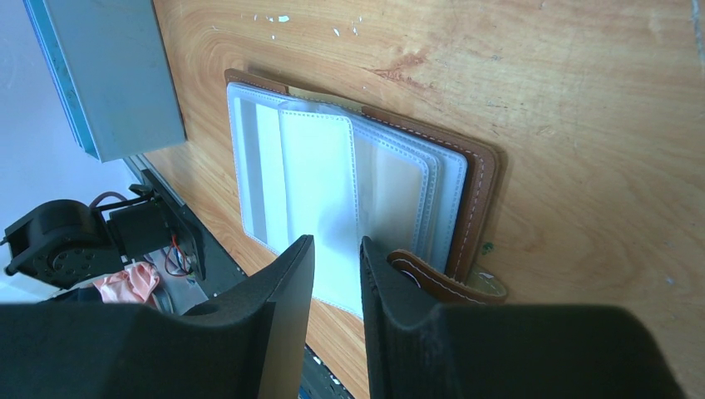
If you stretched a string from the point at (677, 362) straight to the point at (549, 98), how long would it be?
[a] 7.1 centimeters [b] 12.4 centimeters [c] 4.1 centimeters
[a] 7.1 centimeters
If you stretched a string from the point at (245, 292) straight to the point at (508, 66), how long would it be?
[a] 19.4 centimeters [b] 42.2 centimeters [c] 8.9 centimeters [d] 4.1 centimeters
[c] 8.9 centimeters
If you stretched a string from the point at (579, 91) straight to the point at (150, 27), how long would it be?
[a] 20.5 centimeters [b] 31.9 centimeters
[b] 31.9 centimeters
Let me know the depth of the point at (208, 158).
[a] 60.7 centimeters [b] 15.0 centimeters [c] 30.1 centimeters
[c] 30.1 centimeters
